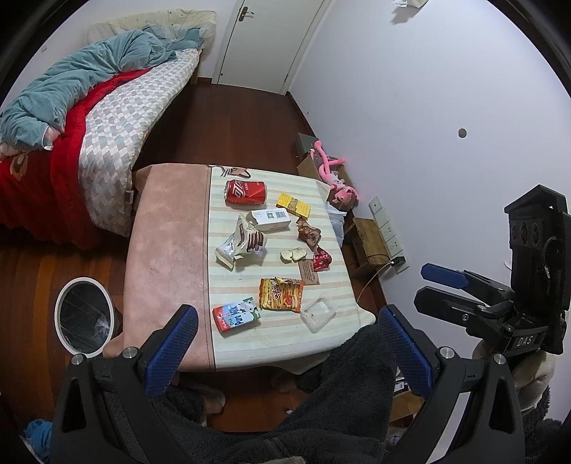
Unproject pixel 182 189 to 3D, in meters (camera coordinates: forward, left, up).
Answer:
(0.546, 0.291, 0.147)

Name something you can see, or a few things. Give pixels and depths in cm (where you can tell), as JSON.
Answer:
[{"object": "bed", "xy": [89, 118]}, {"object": "wooden box", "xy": [369, 241], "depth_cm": 103.3}, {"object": "pink plush toy", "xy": [332, 178], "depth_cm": 121.5}, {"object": "white box", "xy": [269, 220], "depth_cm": 56.0}, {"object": "orange snack bag", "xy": [281, 294], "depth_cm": 47.7}, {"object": "cookie bag", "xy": [243, 243], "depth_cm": 47.7}]

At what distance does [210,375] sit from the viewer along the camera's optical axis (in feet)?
2.222

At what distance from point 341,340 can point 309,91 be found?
2170mm

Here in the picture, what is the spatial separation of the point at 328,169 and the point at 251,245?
982 millimetres

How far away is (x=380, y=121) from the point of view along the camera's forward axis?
104.8 centimetres

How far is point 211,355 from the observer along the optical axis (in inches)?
14.67

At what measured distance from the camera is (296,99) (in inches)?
80.53

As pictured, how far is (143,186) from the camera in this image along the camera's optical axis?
576 mm

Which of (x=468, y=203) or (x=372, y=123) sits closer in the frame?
(x=468, y=203)

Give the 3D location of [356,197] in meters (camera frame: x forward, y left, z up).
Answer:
(1.199, -0.398, 0.256)

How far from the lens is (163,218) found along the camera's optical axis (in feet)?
1.581

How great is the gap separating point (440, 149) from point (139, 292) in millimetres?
1186

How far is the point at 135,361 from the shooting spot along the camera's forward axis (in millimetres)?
61

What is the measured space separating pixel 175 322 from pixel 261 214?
1.571 feet

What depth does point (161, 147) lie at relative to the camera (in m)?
1.158

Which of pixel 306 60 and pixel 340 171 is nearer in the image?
pixel 340 171

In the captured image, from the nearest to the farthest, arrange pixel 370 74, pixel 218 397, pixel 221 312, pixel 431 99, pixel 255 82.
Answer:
pixel 221 312 < pixel 218 397 < pixel 431 99 < pixel 370 74 < pixel 255 82
